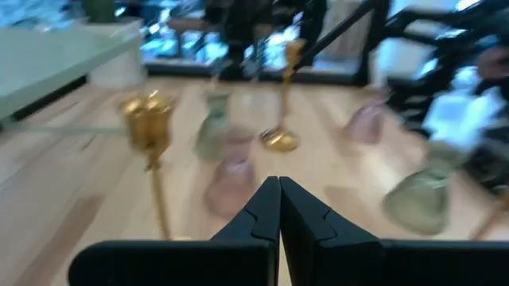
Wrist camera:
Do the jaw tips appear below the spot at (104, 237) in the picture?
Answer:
No.
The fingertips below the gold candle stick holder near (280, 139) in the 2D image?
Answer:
Yes.
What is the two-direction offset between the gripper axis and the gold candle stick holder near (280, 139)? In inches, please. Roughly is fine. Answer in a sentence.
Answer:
Move 1 in right and 3 in down.
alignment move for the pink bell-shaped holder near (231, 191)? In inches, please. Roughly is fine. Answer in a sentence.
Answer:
Slide 2 in left and 4 in down.
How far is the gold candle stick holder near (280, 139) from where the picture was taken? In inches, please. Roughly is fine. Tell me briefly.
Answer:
Somewhere near 17 in.
